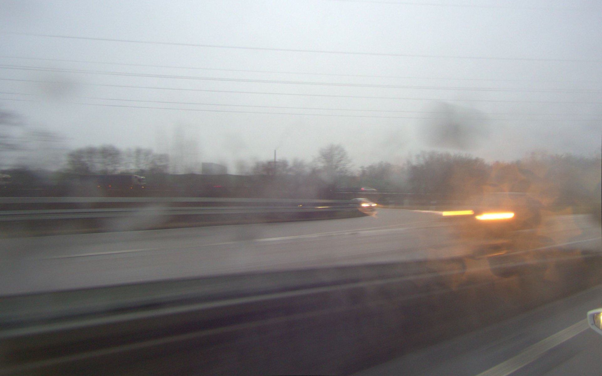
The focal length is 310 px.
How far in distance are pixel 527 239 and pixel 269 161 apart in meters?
30.8

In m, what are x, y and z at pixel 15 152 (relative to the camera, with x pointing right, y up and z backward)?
(-12.05, 1.54, -12.93)

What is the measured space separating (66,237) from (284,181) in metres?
15.0

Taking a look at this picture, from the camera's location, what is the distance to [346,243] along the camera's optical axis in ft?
26.9

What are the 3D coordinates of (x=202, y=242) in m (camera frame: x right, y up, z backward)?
(-2.68, -1.35, -8.23)

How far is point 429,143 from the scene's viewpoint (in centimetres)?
444

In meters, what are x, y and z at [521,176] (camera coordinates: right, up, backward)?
(33.28, 1.98, -46.98)

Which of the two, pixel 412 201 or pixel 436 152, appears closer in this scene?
pixel 436 152

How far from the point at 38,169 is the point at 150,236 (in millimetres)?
5737

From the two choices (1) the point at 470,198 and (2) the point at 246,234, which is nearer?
(2) the point at 246,234

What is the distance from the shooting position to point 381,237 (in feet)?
31.0

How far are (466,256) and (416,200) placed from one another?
52169mm

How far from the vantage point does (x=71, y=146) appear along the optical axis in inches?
586

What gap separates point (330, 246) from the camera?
7.95 m

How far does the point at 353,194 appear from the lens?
24.4 metres

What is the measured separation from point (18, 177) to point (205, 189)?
870 centimetres

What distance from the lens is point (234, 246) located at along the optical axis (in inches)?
302

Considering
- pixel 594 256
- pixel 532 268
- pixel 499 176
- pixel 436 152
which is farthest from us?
pixel 499 176

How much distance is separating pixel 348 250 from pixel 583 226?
573 centimetres

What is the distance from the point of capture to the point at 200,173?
64.8 feet

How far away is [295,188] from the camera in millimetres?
23958

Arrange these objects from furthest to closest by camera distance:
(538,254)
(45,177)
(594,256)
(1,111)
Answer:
1. (45,177)
2. (1,111)
3. (594,256)
4. (538,254)
